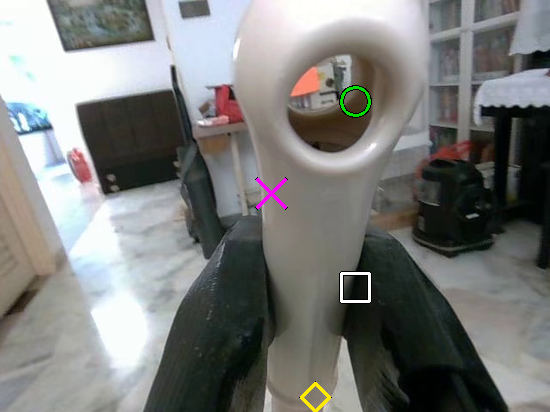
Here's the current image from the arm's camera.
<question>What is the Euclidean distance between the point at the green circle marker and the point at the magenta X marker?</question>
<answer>Approximately 2.2 centimeters.</answer>
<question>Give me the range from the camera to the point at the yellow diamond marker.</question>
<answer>Approximately 10.1 centimeters.</answer>
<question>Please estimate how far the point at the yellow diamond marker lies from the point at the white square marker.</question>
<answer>Approximately 4.7 centimeters.</answer>
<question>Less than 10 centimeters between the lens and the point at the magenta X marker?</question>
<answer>Yes.</answer>
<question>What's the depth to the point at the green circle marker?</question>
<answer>Approximately 6.2 centimeters.</answer>
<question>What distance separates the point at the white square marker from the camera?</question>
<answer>Approximately 7.5 centimeters.</answer>
